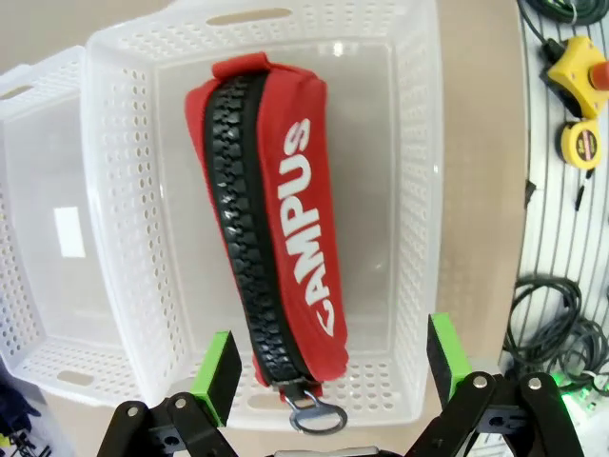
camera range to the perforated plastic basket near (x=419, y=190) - 0.204 meters.
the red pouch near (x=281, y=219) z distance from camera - 0.177 meters.
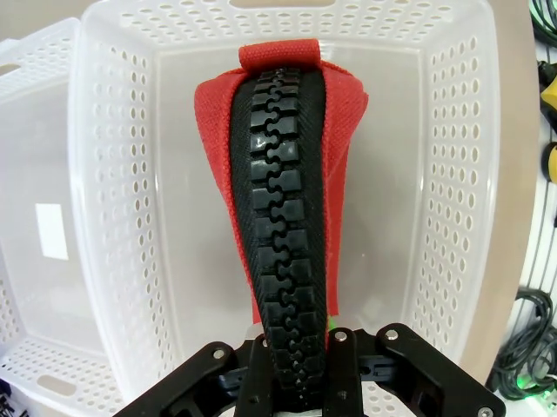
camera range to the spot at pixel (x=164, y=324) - 0.229 meters.
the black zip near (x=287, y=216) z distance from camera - 0.072 meters.
